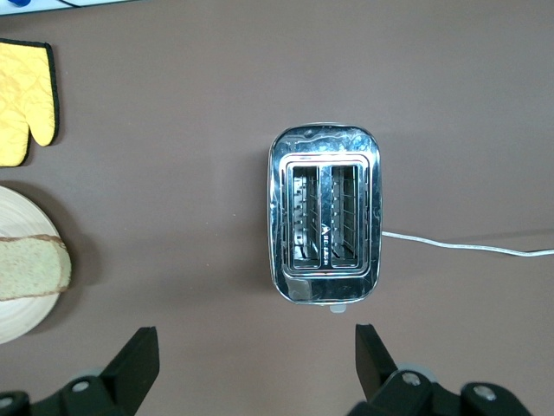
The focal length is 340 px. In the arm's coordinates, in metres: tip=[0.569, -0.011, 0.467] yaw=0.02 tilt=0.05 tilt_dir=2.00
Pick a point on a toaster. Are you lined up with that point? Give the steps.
Toaster: at (324, 172)
Where the gripper would land: (273, 238)
Error right in the picture ≈ 0.069 m
Error up in the picture ≈ 0.088 m
Picture right, in the arm's axes = (cos(yaw), sin(yaw)) = (cos(0.02), sin(0.02)) = (1.000, 0.020)
Picture up, in the arm's axes = (-sin(yaw), cos(yaw)) = (-0.020, 1.000)
Move = error right × picture right + error up × picture up = 0.069 × (1.000, 0.020) + 0.088 × (-0.020, 1.000) = (0.067, 0.089) m
Target = tip + move = (0.569, -0.011) + (0.067, 0.089) = (0.636, 0.078) m
Length of the move = √(0.067² + 0.089²) = 0.111 m
Lined up (within 0.02 m)? 0.111 ≥ 0.02, so no
